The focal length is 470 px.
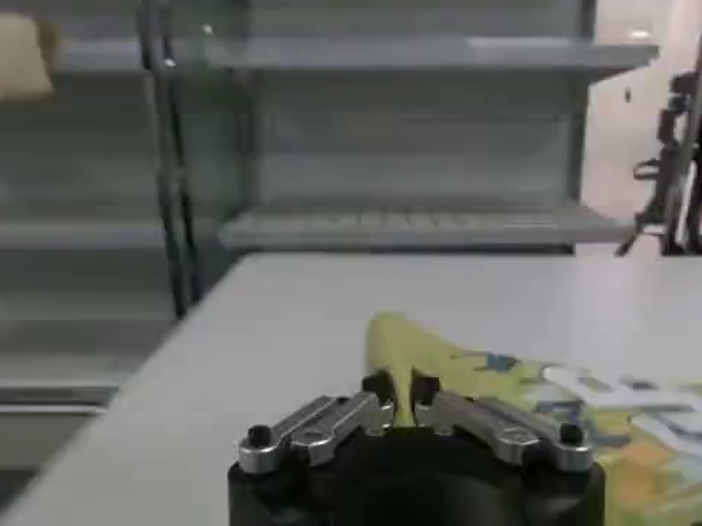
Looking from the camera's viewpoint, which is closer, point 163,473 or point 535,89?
point 163,473

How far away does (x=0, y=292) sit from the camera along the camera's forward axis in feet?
4.744

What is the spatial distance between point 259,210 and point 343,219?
0.238 metres

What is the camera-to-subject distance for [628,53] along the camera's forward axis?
90.6cm

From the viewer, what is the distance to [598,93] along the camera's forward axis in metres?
1.260

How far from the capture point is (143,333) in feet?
4.518

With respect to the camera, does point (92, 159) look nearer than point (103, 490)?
No

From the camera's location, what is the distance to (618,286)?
505mm

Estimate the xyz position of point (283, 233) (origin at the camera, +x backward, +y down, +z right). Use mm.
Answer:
(-1025, -63, -143)

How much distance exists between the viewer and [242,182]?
1286 mm

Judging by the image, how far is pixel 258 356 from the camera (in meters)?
0.375

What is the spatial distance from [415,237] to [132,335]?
2.889 feet

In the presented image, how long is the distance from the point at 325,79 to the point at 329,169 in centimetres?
23.9

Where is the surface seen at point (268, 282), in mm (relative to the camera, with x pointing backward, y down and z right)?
(-536, 22, -93)

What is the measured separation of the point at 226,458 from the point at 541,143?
128.0 centimetres

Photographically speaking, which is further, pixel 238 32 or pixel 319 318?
pixel 238 32

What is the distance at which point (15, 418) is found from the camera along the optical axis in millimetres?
1057
